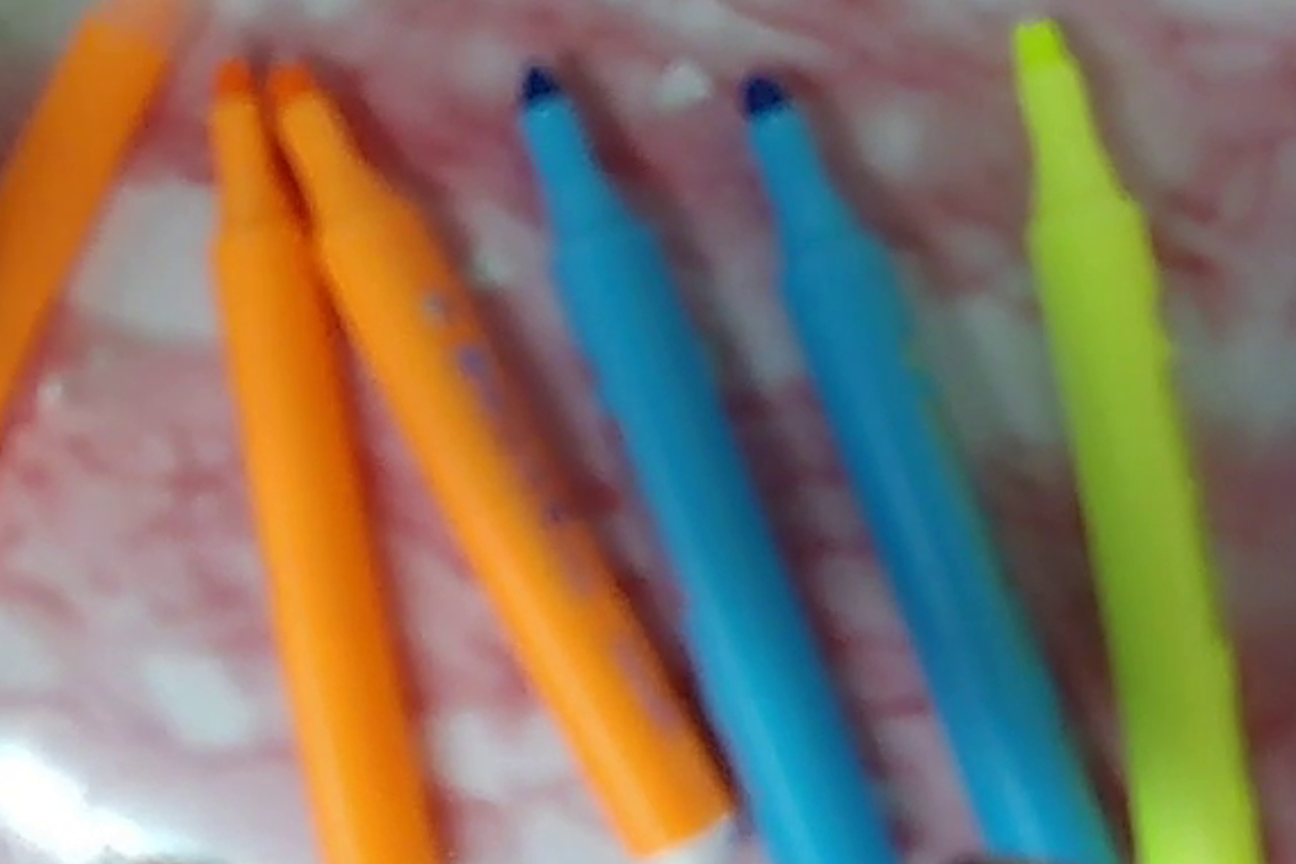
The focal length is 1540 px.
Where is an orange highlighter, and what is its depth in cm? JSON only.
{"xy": [409, 318], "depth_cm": 19.7}
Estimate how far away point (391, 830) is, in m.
0.19
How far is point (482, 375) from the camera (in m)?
0.20
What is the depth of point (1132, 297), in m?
0.18
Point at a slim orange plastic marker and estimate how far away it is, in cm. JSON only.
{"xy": [65, 165], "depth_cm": 21.8}
